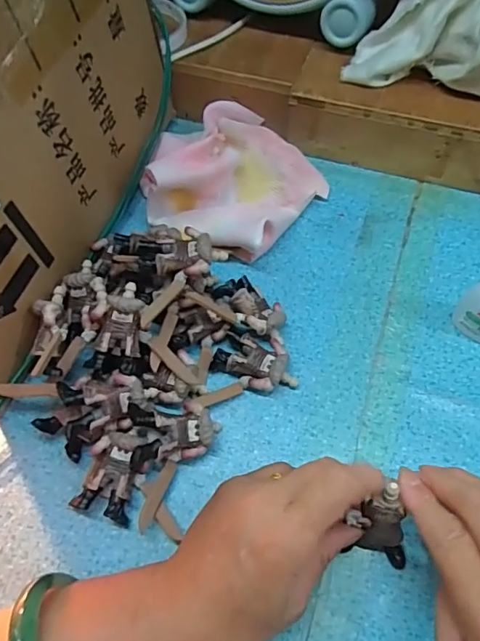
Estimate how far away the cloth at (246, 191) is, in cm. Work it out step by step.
Edge pixels: (149, 224), (263, 119)
Real span ≈ 13.0 cm
Span in the image = √((263 − 149)² + (224 − 119)²) = 155 px
Focal length ≈ 490 px
Depth = focal length × real span / span in the image = 490 × 13.0 / 155 = 41.1 cm
